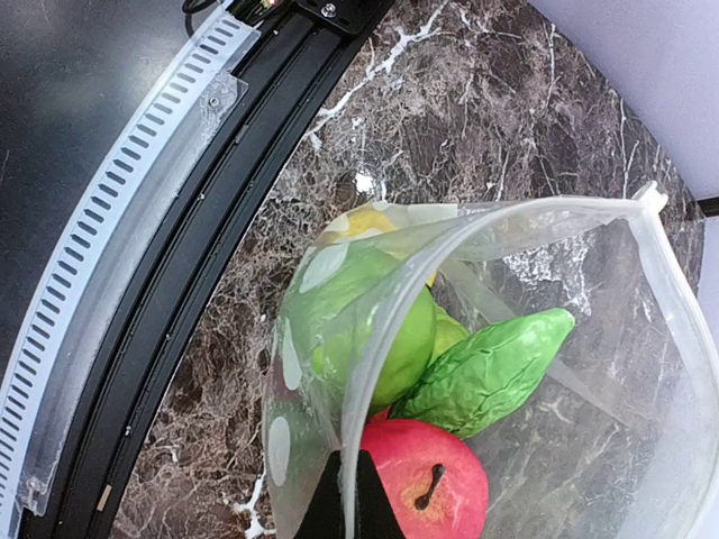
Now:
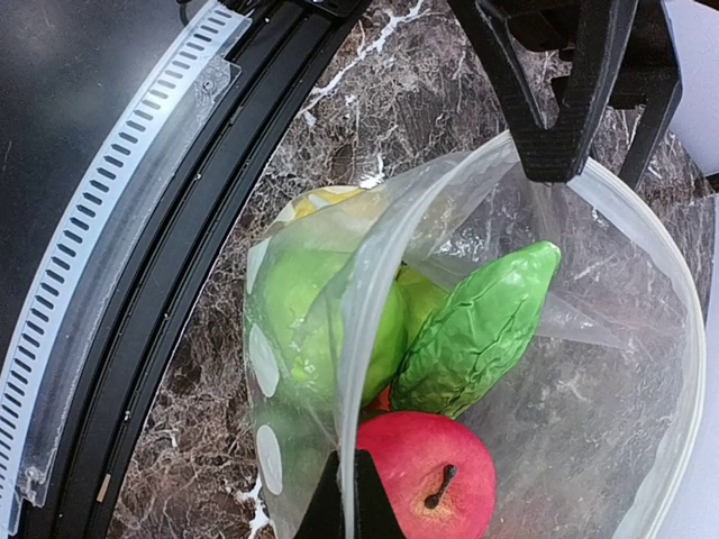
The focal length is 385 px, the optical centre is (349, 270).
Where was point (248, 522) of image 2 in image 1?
[244, 531]
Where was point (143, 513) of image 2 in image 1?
[142, 523]
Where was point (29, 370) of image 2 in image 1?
[30, 384]
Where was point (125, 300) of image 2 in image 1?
[127, 320]
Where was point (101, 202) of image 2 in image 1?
[103, 220]
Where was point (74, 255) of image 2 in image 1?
[75, 273]
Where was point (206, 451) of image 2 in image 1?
[205, 466]
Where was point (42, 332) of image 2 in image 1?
[43, 349]
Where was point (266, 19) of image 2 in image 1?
[275, 32]
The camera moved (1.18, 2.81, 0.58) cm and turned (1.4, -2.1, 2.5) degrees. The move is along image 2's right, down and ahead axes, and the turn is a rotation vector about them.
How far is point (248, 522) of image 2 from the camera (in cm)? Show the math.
In image 1: (244, 531)
Lens distortion: too large to triangulate
Estimated depth ~ 25.6 cm
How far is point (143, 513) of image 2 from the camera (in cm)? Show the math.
In image 1: (142, 523)
Lens distortion: too large to triangulate
Estimated depth ~ 23.3 cm
